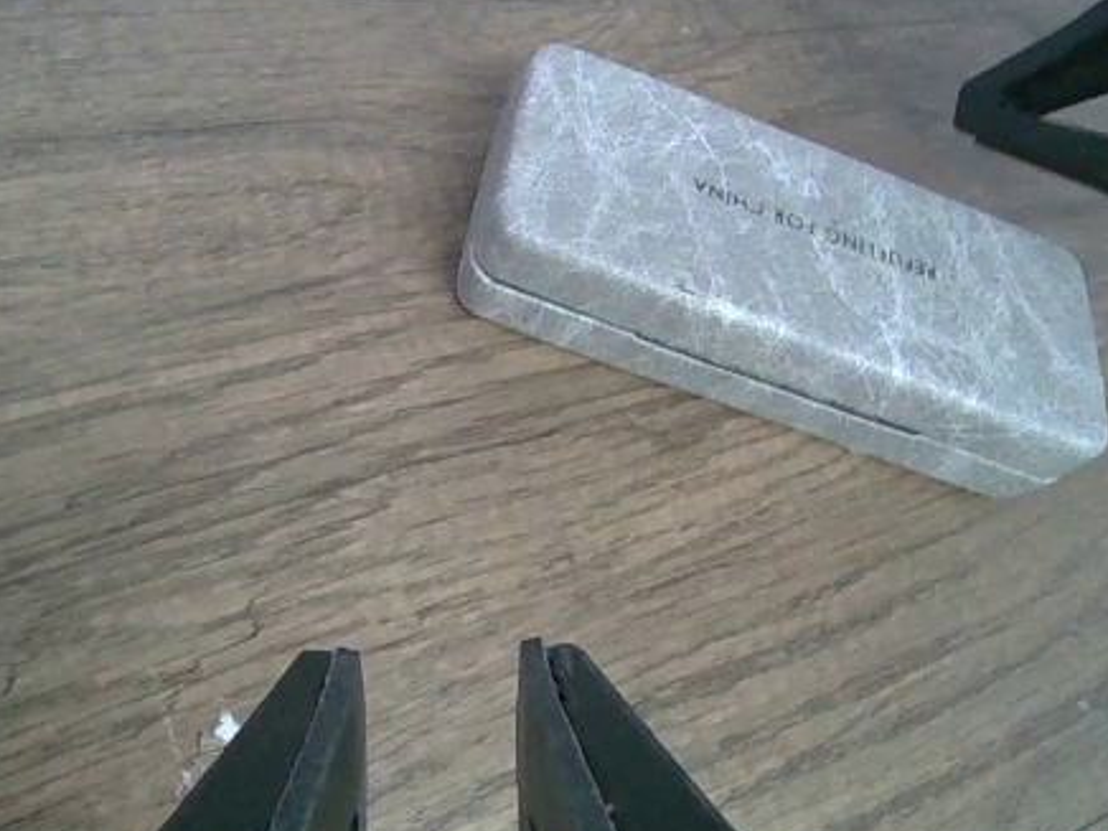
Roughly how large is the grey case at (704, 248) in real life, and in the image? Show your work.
Actual span ≈ 16.2 cm
Edge pixels: (487, 167), (1103, 398)
Span in pixels = √((1103 − 487)² + (398 − 167)²) = 658 px
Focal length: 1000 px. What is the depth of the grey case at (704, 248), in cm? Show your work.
Depth = focal length × actual span ÷ span in pixels = 1000 × 16.2 ÷ 658 = 24.6 cm
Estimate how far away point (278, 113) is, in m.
0.258
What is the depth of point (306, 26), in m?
0.274
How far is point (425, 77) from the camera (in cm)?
27.8
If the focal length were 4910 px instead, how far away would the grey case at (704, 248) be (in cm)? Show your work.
Depth = focal length × actual span ÷ span in pixels = 4910 × 16.2 ÷ 658 = 120.9 cm
